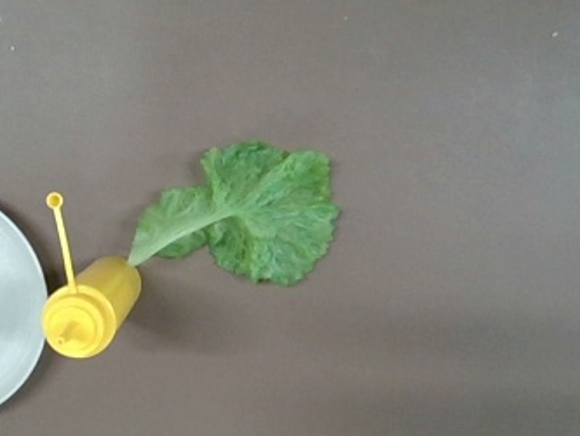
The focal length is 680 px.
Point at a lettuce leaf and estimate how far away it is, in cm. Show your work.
Pixel: (263, 213)
Edge pixels: (158, 197), (332, 222)
Size in the image = √((332 − 158)² + (222 − 197)²) = 176 px
Physical size ≈ 14.1 cm
Distance from the camera = focal length × physical size / size in the image = 680 × 14.1 / 176 = 54.5 cm
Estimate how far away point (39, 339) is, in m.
0.549
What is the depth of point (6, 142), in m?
0.550
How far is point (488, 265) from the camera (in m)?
0.558
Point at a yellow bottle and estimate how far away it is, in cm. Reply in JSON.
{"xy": [86, 313], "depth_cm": 41.4}
